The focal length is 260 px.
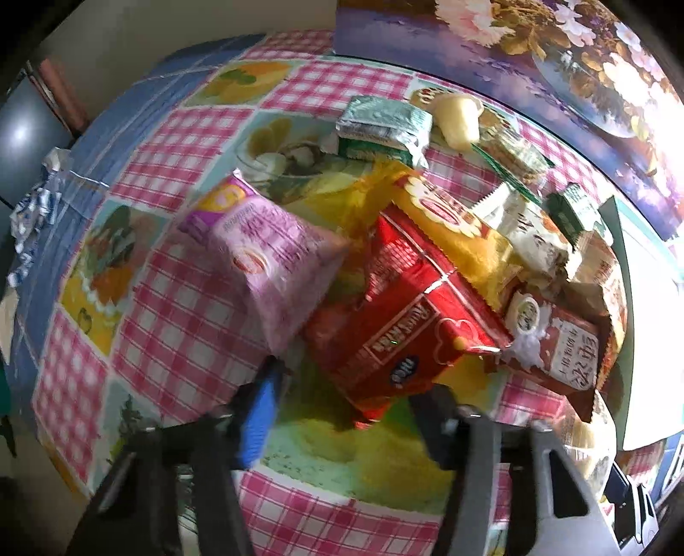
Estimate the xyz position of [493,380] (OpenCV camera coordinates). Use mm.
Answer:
(87, 49, 126)

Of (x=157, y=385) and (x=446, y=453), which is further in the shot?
(x=157, y=385)

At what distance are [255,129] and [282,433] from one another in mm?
224

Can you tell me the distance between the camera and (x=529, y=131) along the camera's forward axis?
0.611ft

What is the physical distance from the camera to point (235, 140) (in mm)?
178

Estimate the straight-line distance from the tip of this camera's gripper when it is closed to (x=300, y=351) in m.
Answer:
0.021

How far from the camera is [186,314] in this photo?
0.139 meters

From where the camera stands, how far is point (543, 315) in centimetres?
10.7

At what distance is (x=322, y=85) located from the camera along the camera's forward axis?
0.653ft

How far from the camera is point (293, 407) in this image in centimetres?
12.5

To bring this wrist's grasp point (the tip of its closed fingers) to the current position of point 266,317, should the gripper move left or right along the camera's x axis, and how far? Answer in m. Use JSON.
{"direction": "left", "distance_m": 0.031}

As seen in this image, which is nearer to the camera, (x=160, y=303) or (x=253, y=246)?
(x=253, y=246)

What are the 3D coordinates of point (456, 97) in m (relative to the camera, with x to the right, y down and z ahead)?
(0.087, -0.146, 0.141)

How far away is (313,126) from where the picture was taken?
7.06 inches

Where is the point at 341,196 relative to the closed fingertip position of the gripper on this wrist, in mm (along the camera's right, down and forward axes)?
(1, -87, 4)

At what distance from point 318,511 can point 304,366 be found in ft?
0.281

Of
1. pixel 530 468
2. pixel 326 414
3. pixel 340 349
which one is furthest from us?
pixel 326 414

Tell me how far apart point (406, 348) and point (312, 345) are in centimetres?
4.3

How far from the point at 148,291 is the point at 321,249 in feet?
0.416

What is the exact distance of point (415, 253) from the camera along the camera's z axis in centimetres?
9.3

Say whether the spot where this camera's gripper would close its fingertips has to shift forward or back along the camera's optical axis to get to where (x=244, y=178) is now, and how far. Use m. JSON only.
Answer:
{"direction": "forward", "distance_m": 0.035}

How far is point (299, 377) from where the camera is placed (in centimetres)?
13.0

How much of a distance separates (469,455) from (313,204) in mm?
151

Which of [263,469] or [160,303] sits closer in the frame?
[263,469]

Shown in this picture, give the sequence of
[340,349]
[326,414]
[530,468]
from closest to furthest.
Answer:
[530,468]
[340,349]
[326,414]

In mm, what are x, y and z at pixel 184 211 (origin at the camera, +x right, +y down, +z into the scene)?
(-113, -60, 160)

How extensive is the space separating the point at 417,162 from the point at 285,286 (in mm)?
116
